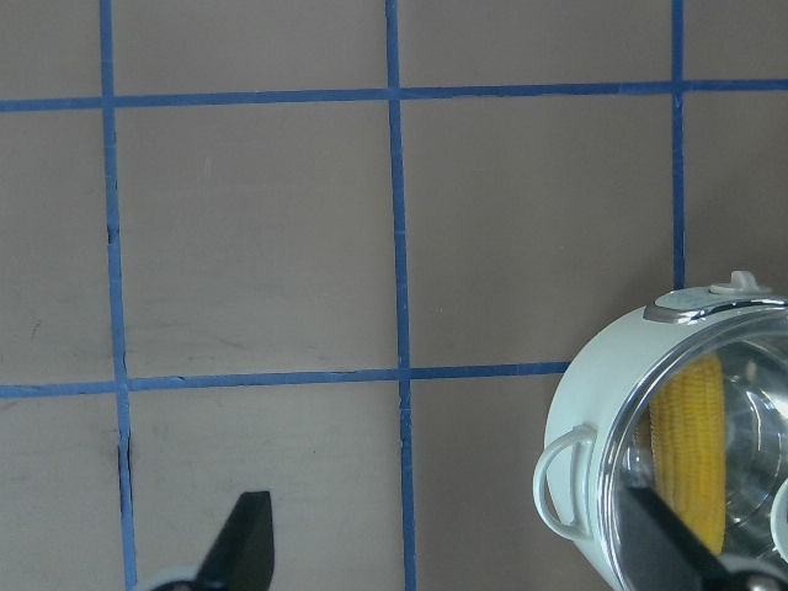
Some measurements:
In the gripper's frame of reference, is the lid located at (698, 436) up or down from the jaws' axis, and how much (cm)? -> Down 7 centimetres
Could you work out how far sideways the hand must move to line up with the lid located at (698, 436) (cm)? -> Right 20 centimetres
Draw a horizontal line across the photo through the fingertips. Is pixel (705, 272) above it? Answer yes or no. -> Yes
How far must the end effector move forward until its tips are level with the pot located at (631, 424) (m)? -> 0.20 metres
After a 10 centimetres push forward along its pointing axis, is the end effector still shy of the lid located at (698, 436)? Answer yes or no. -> Yes
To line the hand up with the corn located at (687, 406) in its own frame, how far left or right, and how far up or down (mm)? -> Right 191 millimetres, down 44 millimetres
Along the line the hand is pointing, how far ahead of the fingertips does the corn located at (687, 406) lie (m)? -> 0.23 metres
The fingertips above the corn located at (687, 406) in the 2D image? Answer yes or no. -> No
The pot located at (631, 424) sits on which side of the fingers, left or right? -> Right
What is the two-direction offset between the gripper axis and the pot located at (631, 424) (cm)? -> Right 14 centimetres, down 5 centimetres
